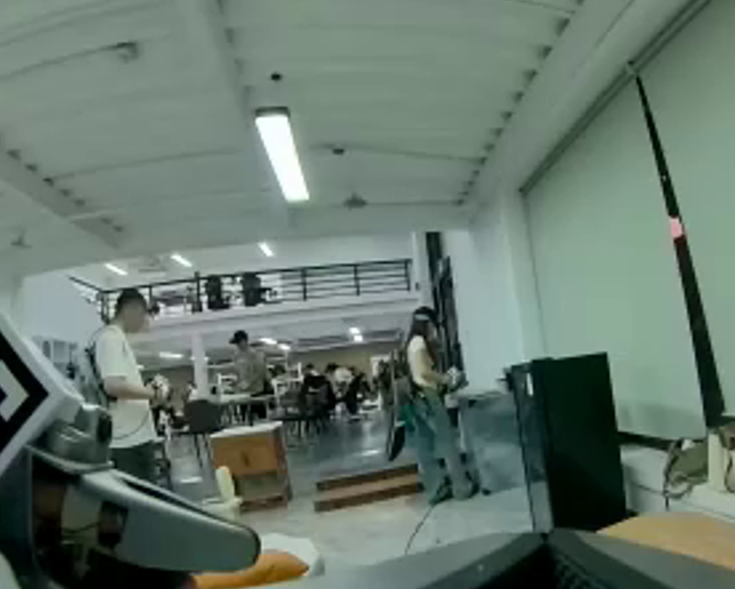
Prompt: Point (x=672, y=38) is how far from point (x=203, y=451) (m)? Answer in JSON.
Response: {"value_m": 5.756}

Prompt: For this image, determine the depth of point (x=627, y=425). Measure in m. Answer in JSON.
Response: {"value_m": 1.970}

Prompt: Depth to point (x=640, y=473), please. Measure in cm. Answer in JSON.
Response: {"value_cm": 159.3}

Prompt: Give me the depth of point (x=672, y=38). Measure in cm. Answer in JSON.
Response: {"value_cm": 134.5}

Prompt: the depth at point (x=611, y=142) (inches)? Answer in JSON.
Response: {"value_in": 76.6}

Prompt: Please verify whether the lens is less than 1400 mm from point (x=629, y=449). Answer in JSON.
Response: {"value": false}

